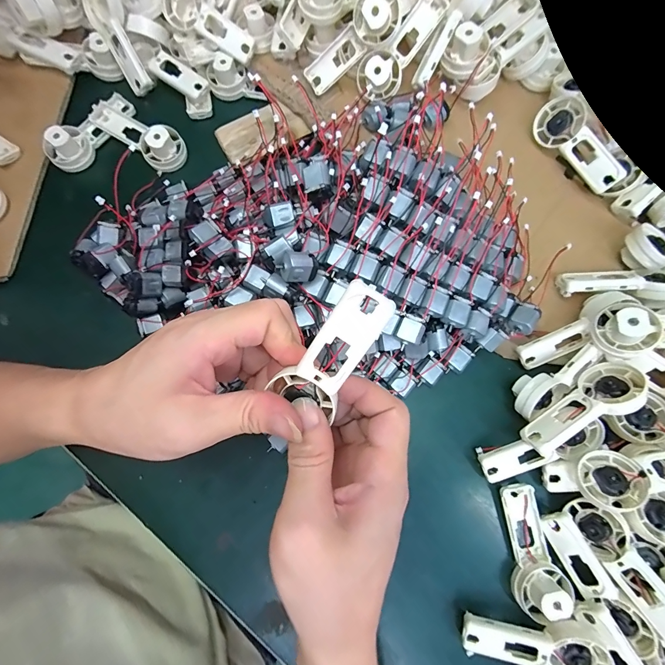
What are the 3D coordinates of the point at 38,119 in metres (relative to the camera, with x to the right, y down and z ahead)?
(-0.289, -0.210, 0.338)

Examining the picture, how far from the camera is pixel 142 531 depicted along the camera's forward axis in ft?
1.194

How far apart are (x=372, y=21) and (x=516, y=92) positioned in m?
0.157

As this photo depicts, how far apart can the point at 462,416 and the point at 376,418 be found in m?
0.151

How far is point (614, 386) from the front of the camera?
0.833ft

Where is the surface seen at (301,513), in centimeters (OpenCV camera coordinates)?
(-1.4, 8.2, 15.4)

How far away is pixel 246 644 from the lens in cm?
37.7

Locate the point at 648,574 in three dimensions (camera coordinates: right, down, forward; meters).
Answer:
(0.211, 0.162, 0.229)

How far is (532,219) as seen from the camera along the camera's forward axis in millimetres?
319

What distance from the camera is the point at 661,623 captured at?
22.2 centimetres

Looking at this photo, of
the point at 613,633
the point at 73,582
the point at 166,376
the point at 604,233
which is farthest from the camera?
the point at 604,233

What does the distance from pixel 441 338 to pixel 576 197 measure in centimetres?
20.3

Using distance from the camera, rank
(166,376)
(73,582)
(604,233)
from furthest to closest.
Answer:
(604,233)
(73,582)
(166,376)

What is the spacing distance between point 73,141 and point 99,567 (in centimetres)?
39.3

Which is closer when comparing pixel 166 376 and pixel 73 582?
pixel 166 376

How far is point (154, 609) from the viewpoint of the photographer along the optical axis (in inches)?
12.29

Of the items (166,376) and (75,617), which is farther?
(75,617)

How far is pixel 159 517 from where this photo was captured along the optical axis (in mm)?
272

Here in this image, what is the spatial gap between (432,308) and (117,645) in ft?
1.149

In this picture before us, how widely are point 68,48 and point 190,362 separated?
393 millimetres

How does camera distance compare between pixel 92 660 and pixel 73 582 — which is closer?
pixel 92 660

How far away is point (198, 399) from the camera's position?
0.170m

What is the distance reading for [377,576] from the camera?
158mm
